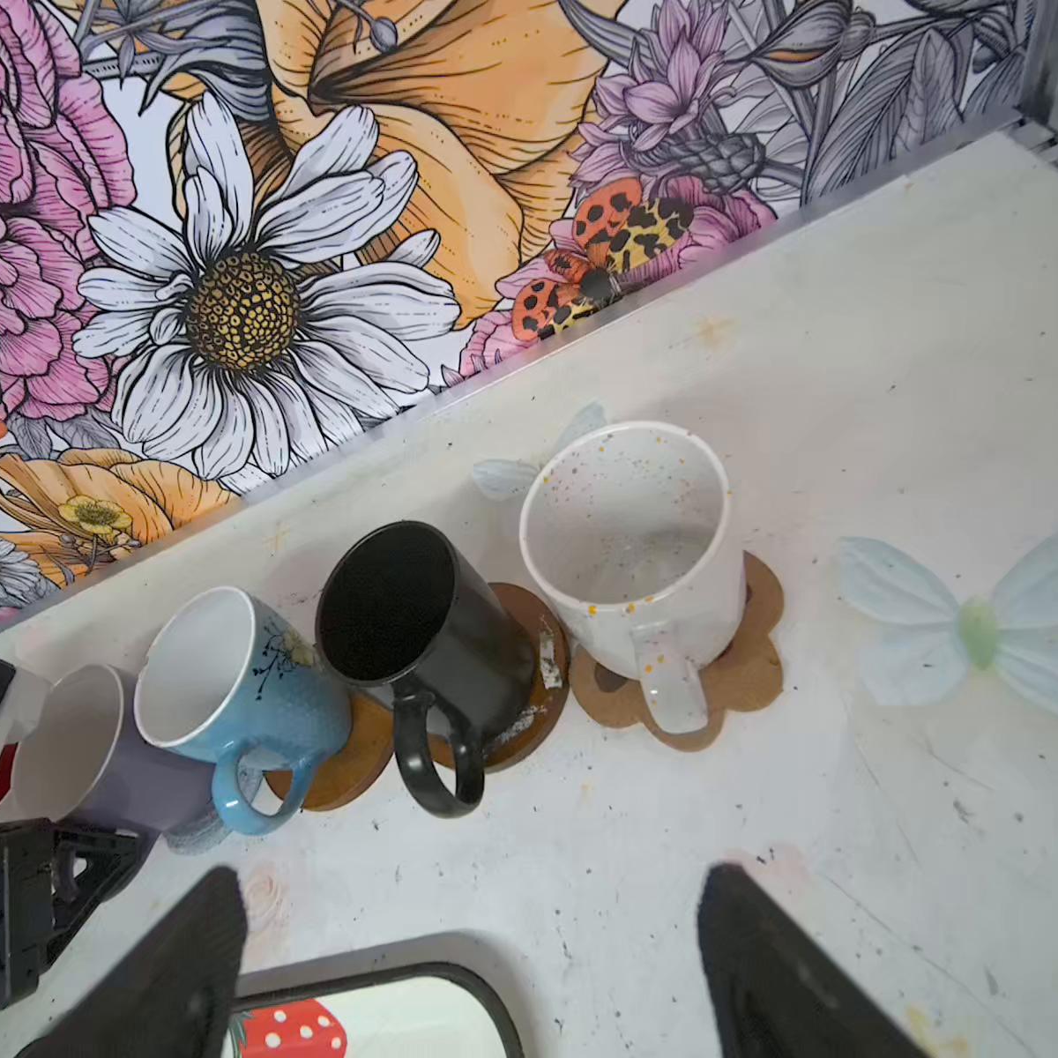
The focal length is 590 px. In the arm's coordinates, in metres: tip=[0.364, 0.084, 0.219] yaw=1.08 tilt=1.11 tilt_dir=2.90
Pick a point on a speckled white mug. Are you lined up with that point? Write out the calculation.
Speckled white mug: at (607, 490)
Spot straight below the gripper: (688, 947)
Error right in the image ≈ 0.009 m (measured in the arm's xy plane; from this camera angle, the point appears left of the landing spot)
Error up in the image ≈ 0.181 m
Image right, in the arm's axes = (cos(yaw), sin(yaw)) = (cos(1.08), sin(1.08)) = (0.471, 0.882)
Image up, in the arm's axes = (-sin(yaw), cos(yaw)) = (-0.882, 0.471)
Move = error right × image right + error up × image up = 0.009 × (0.471, 0.882) + 0.181 × (-0.882, 0.471) = (-0.155, 0.093) m
Target = tip + move = (0.364, 0.084) + (-0.155, 0.093) = (0.209, 0.177) m
Length of the move = √((-0.155)² + 0.093²) = 0.181 m
Lined up (within 0.02 m)? 0.181 ≥ 0.02, so no
